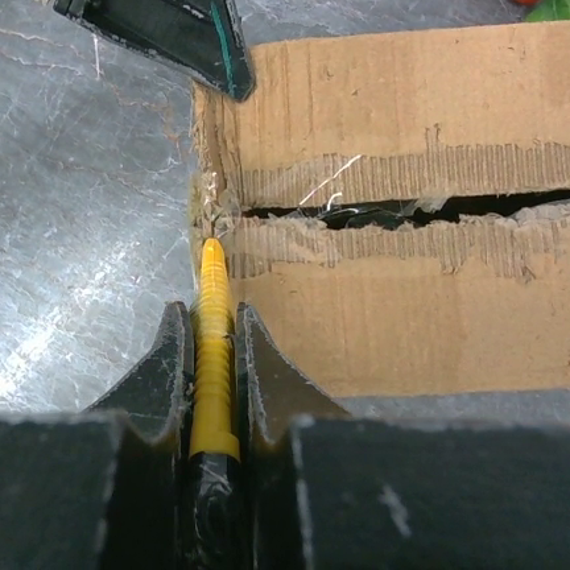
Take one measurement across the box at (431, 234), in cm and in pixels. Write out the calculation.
Real size: about 15.1 cm
Endpoints: (418, 32), (442, 391)
Size in pixels = sqrt((442 - 418)^2 + (391 - 32)^2) = 360 px
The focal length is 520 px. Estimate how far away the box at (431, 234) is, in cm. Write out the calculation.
Distance = focal length * real size / size in pixels = 520 * 15.1 / 360 = 21.8 cm
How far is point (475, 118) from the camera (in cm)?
22.2
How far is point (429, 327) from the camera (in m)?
0.20
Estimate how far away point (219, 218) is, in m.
0.21
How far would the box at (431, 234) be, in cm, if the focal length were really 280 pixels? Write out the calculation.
Distance = focal length * real size / size in pixels = 280 * 15.1 / 360 = 11.7 cm
